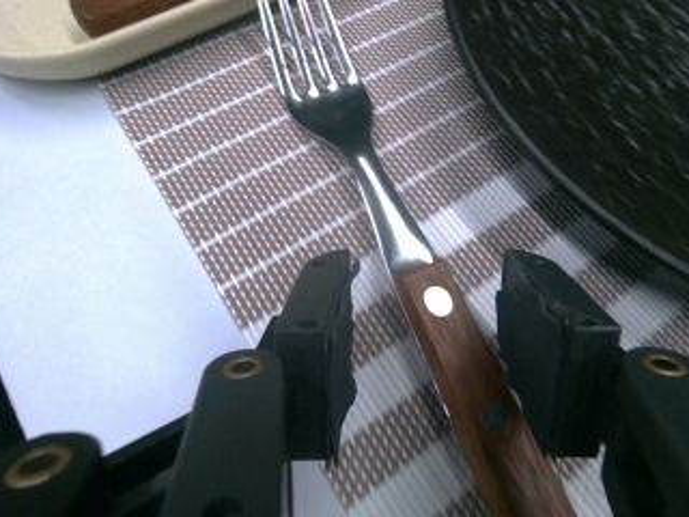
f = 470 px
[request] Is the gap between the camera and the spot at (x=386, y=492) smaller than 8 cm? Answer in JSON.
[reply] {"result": false}
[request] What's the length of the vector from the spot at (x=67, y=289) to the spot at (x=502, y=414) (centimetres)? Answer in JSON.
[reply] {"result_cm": 10.3}
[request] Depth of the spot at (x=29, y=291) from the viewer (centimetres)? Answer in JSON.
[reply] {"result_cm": 11.7}
